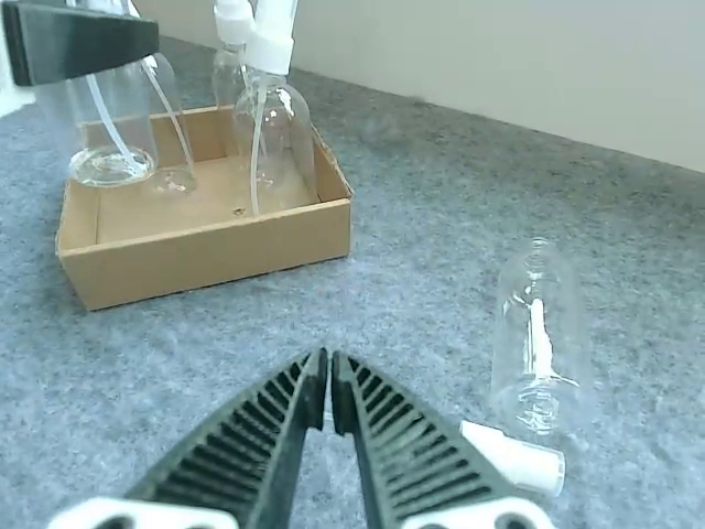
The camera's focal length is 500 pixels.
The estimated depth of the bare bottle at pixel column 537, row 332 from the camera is 25.8 centimetres.
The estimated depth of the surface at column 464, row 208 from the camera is 34.3 centimetres.
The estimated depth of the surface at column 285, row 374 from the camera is 11.8 centimetres.
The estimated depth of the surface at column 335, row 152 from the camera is 39.9 centimetres.
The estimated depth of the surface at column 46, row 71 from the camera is 15.9 centimetres.
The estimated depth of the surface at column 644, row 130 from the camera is 38.3 centimetres.
